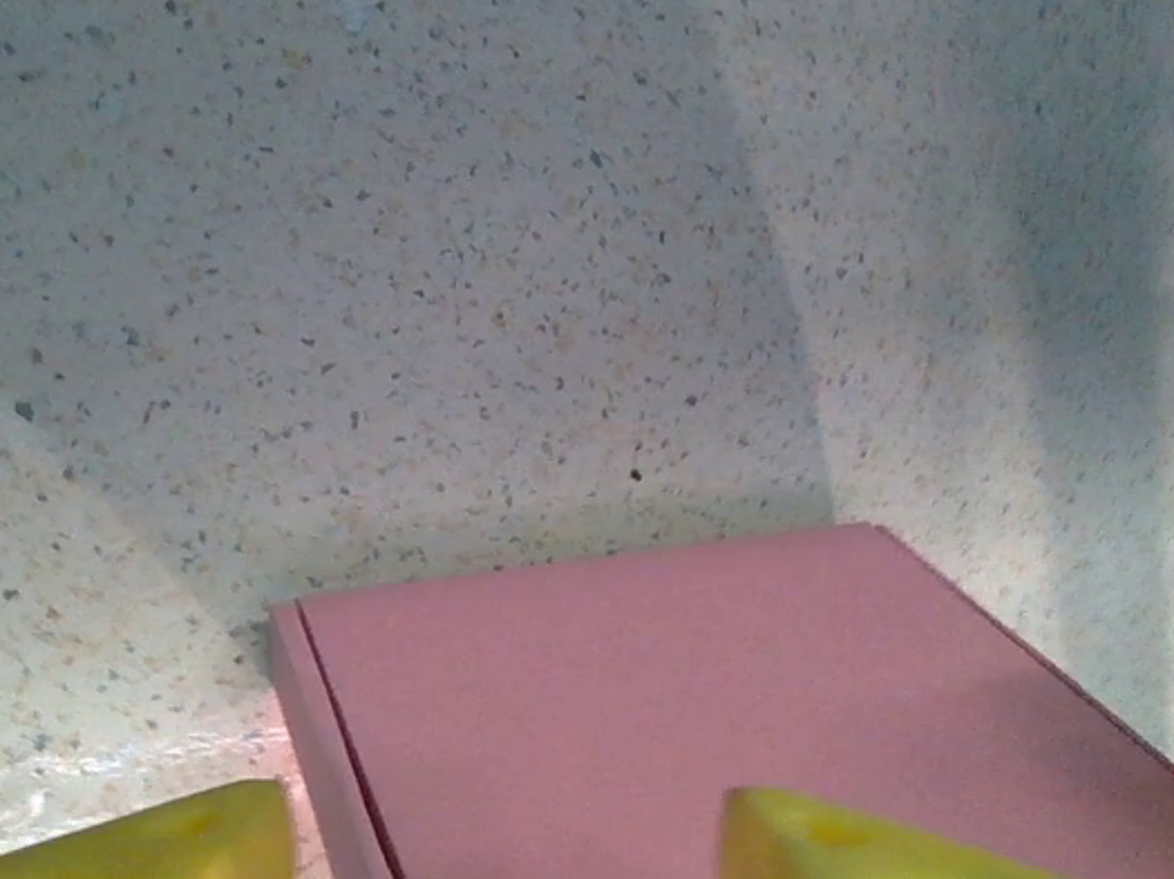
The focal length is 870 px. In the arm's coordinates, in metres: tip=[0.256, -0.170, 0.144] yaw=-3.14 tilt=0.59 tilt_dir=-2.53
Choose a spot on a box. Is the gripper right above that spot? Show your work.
Box: pixel (524, 741)
Spot straight below the gripper: (244, 581)
Gap right in the picture ≈ 0.043 m
Gap up in the picture ≈ -0.026 m
Picture right, in the arm's axes = (cos(yaw), sin(yaw)) = (cos(-3.14), sin(-3.14)) = (-1.000, -0.002)
Picture up, in the arm's axes = (-sin(yaw), cos(yaw)) = (0.002, -1.000)
Move = gap right × picture right + gap up × picture up = 0.043 × (-1.000, -0.002) + (-0.026) × (0.002, -1.000) = (-0.043, 0.026) m
Goal = tip + move = (0.256, -0.170) + (-0.043, 0.026) = (0.213, -0.144) m
Distance to move = √((-0.043)² + 0.026²) = 0.050 m
Lined up (within 0.02 m)? 0.050 ≥ 0.02, so no
